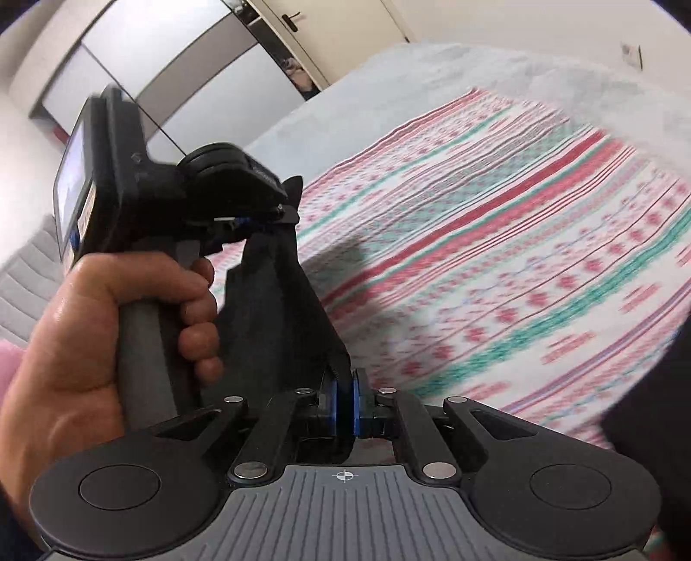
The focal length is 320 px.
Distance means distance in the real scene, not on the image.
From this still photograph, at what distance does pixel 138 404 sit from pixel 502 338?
0.22 metres

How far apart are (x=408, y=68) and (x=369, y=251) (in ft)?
2.04

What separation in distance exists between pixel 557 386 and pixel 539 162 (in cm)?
22.7

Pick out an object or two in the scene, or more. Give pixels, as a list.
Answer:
- pants (277, 311)

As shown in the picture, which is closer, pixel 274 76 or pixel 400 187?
pixel 400 187

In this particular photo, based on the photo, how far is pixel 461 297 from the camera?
235mm

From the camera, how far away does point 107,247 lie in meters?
0.12

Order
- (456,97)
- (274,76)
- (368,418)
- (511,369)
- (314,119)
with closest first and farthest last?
(368,418) < (511,369) < (456,97) < (314,119) < (274,76)

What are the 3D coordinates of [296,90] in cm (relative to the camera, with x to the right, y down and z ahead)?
(-32.0, -126.8, 162.7)

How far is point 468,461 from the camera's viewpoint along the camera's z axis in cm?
6.6

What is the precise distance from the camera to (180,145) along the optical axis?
5.642ft

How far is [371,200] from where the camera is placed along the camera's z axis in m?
0.38

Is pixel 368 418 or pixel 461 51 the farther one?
pixel 461 51

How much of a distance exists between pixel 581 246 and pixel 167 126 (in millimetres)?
2229

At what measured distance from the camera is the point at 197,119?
1618mm

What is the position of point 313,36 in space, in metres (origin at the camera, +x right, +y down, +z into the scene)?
(-0.244, -1.793, 1.626)

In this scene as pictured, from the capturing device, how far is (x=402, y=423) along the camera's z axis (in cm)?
7.7

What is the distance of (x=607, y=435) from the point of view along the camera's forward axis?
0.12 m
